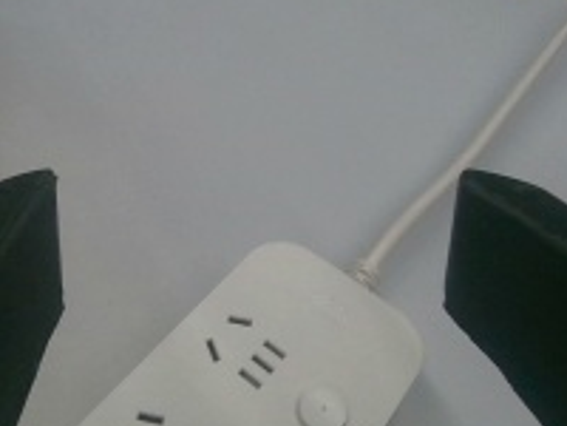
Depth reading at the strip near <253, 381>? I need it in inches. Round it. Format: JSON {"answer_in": 8}
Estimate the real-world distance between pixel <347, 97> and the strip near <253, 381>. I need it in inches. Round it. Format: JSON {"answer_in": 7}
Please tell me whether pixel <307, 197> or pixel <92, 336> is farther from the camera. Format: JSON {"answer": "pixel <307, 197>"}
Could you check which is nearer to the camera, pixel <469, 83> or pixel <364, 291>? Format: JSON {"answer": "pixel <364, 291>"}
